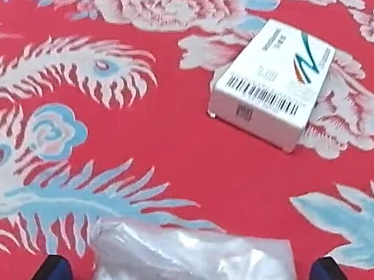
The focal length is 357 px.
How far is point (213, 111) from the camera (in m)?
0.18
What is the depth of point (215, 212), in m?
0.15
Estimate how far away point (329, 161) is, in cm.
17.7
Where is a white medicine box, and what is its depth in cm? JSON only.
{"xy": [270, 84], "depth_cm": 17.8}
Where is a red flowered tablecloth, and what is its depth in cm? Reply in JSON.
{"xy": [175, 153], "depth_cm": 16.8}
